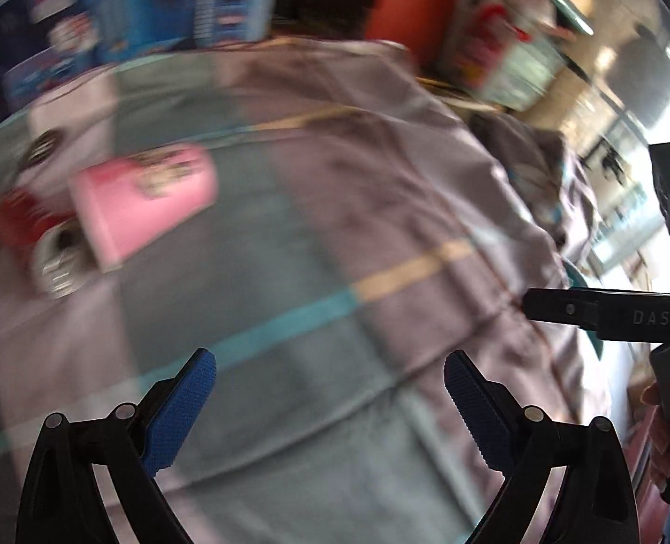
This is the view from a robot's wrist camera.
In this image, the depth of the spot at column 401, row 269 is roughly 22.6 centimeters.
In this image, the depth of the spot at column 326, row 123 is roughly 30.0 centimeters.
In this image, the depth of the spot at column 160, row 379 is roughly 13.7 centimeters.
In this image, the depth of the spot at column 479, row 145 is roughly 32.5 centimeters.
